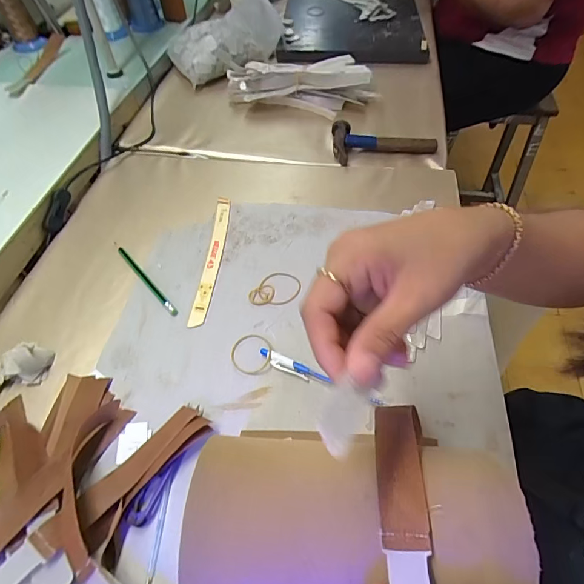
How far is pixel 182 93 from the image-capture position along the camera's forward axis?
70.4cm

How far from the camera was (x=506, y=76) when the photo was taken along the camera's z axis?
911mm

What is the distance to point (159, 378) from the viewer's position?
0.390 metres

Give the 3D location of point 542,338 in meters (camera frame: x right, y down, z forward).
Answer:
(0.389, 0.073, 0.603)

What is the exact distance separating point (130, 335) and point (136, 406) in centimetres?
8.2

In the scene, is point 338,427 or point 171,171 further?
point 171,171

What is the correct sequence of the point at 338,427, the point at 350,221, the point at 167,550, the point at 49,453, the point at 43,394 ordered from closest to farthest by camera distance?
1. the point at 338,427
2. the point at 167,550
3. the point at 49,453
4. the point at 43,394
5. the point at 350,221

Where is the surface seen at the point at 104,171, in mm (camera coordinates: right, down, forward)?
(-282, -181, 585)

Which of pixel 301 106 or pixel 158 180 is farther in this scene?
pixel 301 106

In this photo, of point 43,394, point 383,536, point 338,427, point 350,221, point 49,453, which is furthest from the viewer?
point 350,221

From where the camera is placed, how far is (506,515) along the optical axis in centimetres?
20.2

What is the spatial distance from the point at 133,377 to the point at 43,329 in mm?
126

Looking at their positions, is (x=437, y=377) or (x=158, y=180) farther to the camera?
(x=158, y=180)

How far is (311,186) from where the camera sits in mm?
548

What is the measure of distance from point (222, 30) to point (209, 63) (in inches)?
3.05

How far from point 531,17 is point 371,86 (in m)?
0.478

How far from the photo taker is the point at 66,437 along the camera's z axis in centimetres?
34.8

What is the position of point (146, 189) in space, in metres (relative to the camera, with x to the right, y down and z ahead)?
(-0.213, -0.150, 0.567)

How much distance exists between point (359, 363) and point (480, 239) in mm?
94

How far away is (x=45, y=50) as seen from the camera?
0.781 meters

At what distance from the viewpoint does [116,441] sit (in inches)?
13.90

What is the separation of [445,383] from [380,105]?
52.8cm

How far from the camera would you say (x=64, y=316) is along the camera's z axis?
43.6 centimetres
